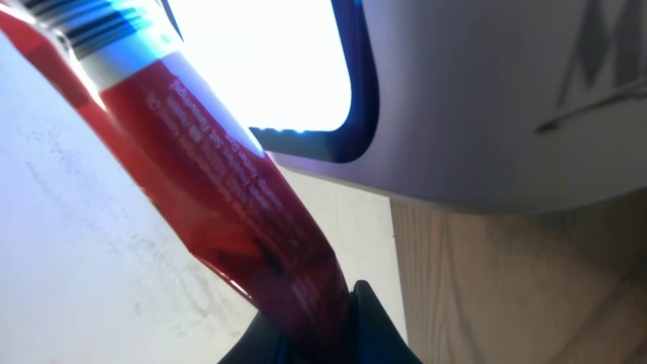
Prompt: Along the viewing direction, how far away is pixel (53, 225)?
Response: 17.1 cm

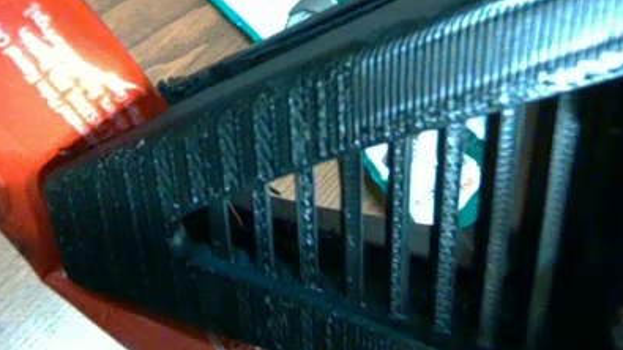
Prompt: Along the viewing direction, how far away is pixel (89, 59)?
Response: 5.5 cm

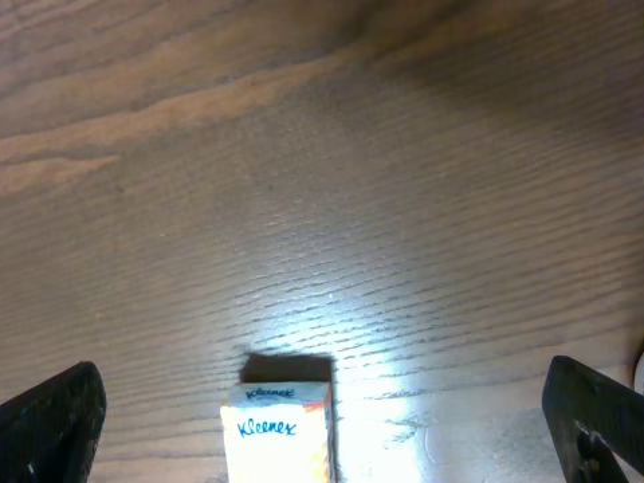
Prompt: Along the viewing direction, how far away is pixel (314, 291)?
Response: 22.4 cm

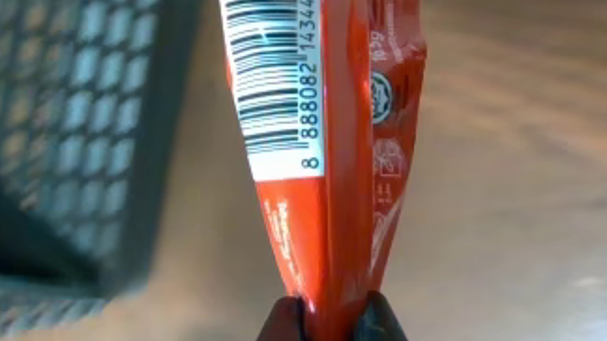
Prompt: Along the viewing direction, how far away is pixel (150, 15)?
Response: 51.3 cm

